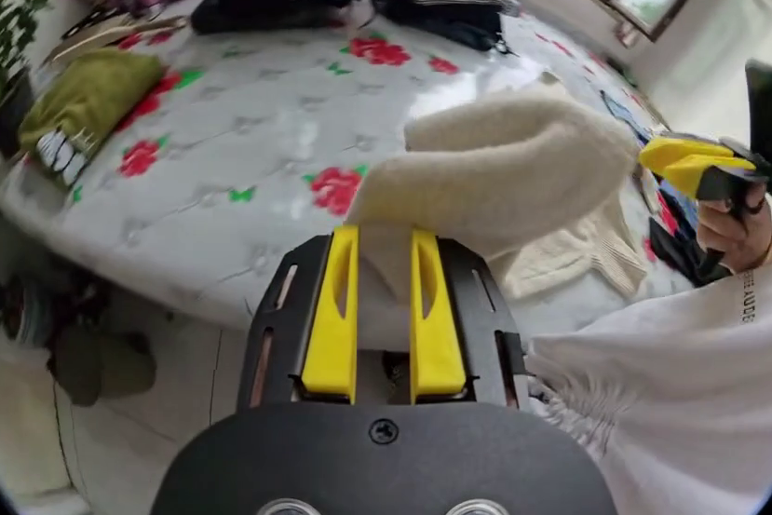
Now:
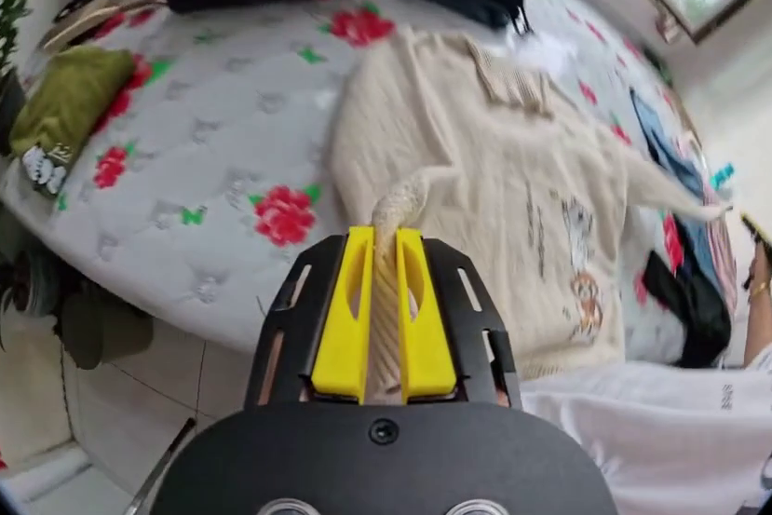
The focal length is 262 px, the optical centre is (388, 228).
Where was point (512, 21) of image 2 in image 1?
[495, 44]
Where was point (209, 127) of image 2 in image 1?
[251, 121]
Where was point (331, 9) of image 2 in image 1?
[346, 36]
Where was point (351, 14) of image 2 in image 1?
[364, 40]
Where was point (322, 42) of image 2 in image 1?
[345, 59]
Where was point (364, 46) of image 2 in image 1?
[382, 64]
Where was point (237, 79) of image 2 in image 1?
[273, 85]
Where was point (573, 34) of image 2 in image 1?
[544, 52]
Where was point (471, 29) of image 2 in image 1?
[463, 51]
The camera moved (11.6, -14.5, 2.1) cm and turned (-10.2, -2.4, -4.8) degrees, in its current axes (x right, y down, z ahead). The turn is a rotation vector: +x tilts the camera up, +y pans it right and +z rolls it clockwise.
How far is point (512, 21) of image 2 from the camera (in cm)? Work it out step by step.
Match in image 1: (495, 44)
Lens distortion: too large to triangulate
Depth ≈ 77.5 cm
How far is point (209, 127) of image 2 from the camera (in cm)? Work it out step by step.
Match in image 1: (251, 121)
Lens distortion: too large to triangulate
Depth ≈ 46.9 cm
